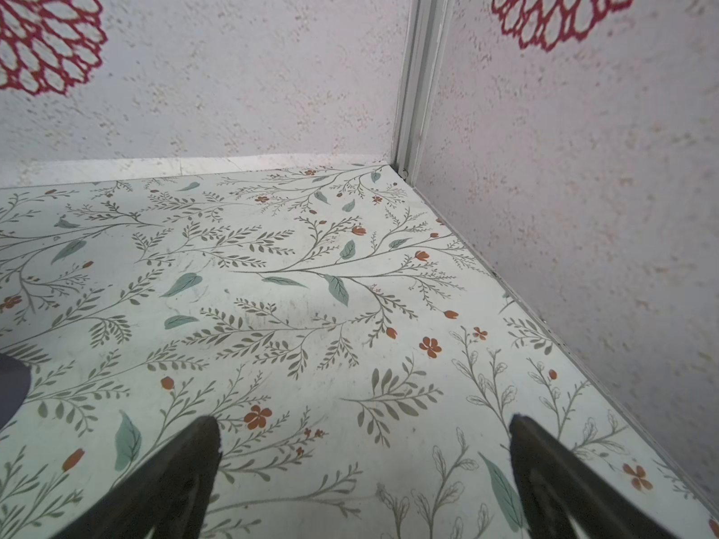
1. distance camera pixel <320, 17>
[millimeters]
379
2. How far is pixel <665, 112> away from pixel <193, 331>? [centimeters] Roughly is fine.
37
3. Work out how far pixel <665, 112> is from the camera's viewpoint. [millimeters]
203
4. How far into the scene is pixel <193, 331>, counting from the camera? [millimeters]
226
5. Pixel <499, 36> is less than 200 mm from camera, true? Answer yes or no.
No.
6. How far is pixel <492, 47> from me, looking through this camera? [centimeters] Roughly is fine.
33
